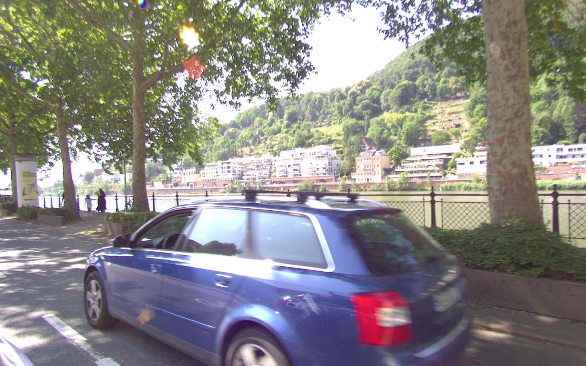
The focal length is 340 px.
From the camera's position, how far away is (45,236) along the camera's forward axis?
39.9ft

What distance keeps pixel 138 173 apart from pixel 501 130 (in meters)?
11.7

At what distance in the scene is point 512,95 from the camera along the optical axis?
15.6 feet

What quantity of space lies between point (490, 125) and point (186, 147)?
788 inches

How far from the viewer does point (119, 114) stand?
21881 millimetres

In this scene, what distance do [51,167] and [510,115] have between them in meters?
37.3

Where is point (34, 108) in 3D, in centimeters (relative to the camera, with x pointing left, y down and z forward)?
(2168, -602, 2848)

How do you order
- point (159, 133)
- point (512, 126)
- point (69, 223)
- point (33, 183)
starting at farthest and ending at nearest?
point (33, 183)
point (159, 133)
point (69, 223)
point (512, 126)

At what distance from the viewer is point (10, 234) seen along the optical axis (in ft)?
42.0

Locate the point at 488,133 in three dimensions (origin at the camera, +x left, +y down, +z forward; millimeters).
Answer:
(-2852, -697, 5030)

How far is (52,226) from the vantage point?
15.8 metres

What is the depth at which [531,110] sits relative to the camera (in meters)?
4.71

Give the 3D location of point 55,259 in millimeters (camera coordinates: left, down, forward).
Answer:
(5420, 1702, 7693)

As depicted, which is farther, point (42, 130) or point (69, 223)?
point (42, 130)

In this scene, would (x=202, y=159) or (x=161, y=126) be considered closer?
(x=161, y=126)

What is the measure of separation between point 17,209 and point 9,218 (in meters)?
1.34

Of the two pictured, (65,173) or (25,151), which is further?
(25,151)

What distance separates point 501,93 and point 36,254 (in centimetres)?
1048

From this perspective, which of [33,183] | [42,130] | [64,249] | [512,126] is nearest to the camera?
[512,126]

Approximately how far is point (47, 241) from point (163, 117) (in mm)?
10048

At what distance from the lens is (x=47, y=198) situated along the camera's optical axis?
3253cm

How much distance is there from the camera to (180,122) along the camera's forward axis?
1906 cm

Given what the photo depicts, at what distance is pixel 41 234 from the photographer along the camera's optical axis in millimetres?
12733
